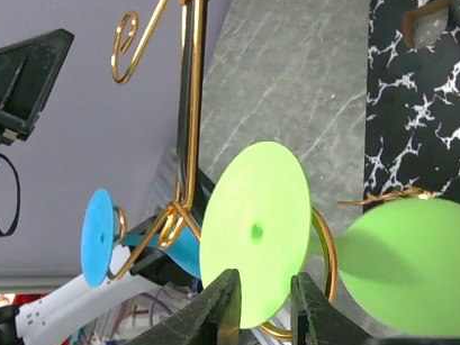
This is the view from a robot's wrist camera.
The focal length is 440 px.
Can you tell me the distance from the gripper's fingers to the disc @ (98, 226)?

approx. 0.236 m

